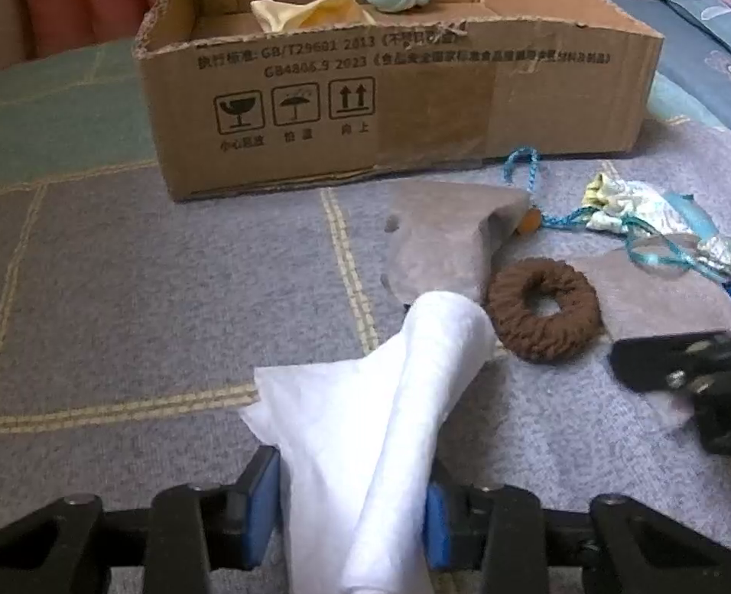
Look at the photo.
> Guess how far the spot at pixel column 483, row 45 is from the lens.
232 millimetres
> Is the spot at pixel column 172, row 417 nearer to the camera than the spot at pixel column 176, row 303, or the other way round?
The spot at pixel column 172, row 417
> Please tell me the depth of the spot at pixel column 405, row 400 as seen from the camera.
141 millimetres
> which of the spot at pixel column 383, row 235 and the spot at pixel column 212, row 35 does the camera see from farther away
The spot at pixel column 212, row 35
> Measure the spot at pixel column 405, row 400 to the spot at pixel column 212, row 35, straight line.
346 millimetres
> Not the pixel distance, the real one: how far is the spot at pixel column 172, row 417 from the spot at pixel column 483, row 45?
198 millimetres
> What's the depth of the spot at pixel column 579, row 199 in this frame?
271 millimetres
